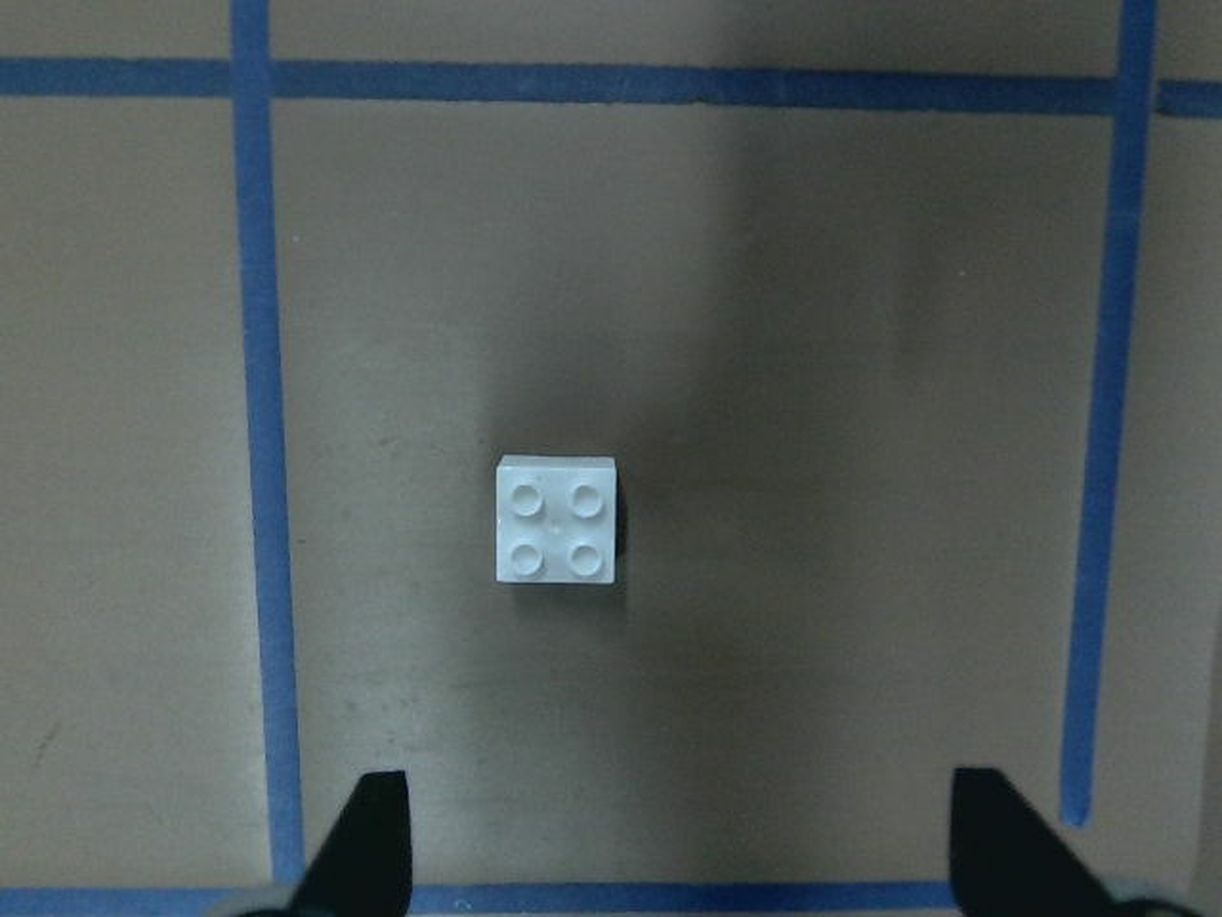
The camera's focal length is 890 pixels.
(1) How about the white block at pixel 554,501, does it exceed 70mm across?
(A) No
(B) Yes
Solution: (A) No
